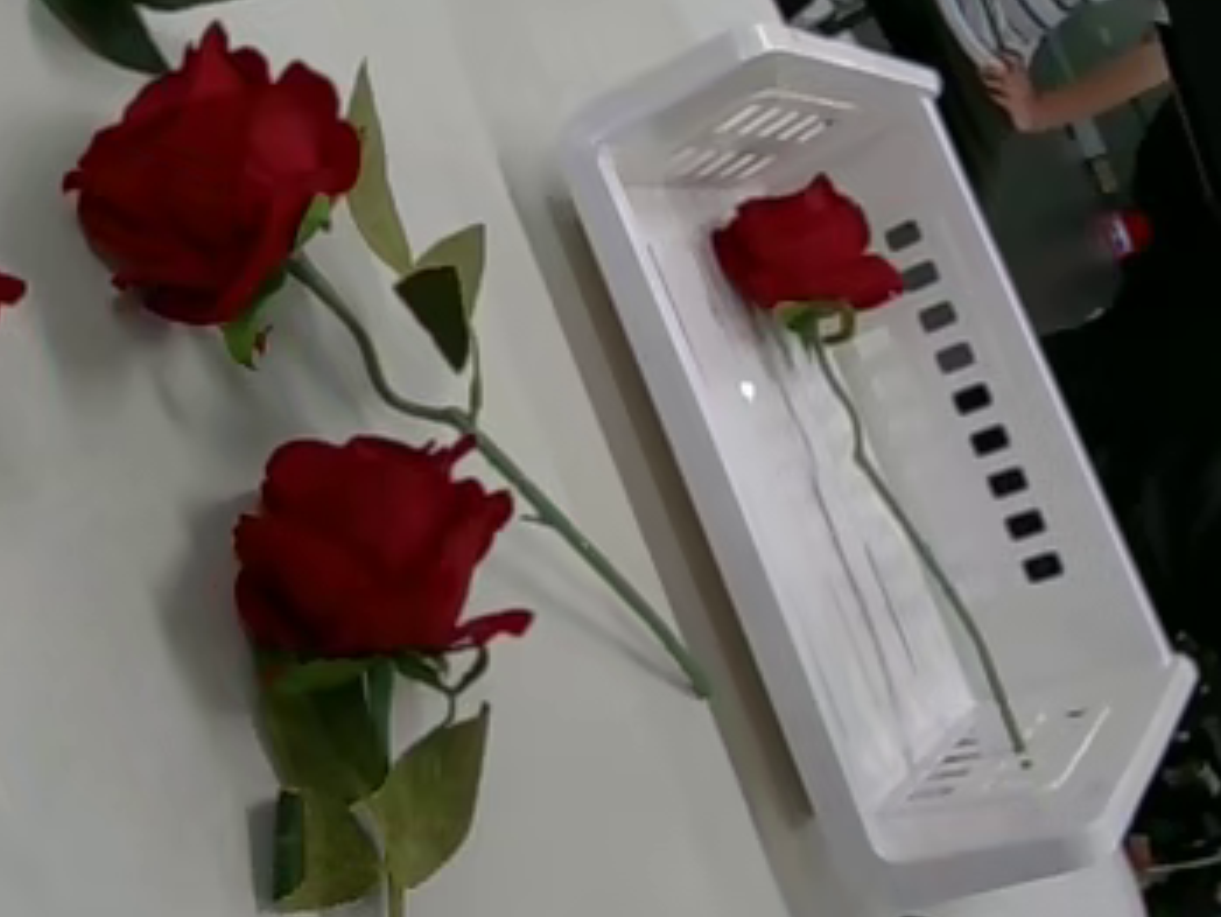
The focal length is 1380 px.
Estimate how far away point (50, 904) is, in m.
0.320
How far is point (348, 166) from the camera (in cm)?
41.6
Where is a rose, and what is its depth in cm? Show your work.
Location: (372, 547)
Opposite edges: (236, 547), (488, 547)
Size in pixels = 488 − 236 = 252 px
Real size ≈ 7.1 cm
Distance = focal length × real size ÷ size in pixels = 1380 × 7.1 ÷ 252 = 38.9 cm
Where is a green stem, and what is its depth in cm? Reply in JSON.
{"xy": [547, 509], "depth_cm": 51.8}
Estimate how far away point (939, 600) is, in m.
0.781
